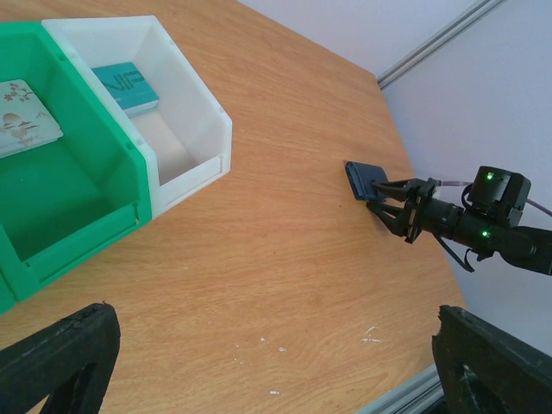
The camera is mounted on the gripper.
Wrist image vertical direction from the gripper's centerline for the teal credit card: Up
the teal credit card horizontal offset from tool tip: Left: 170 millimeters
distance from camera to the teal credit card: 364 millimeters
